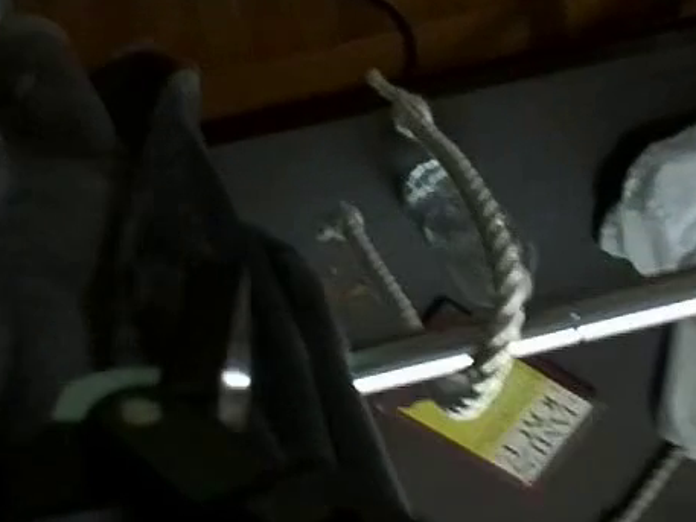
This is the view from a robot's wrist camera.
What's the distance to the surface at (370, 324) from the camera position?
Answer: Around 37.3 inches
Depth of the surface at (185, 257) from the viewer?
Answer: Around 17.3 inches
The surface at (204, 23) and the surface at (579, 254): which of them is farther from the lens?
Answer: The surface at (204, 23)
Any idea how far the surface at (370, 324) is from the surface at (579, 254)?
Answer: Around 7.5 inches
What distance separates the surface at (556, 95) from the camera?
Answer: Around 35.8 inches
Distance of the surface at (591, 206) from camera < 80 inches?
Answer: Yes
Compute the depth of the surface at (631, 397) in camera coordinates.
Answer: Around 39.6 inches
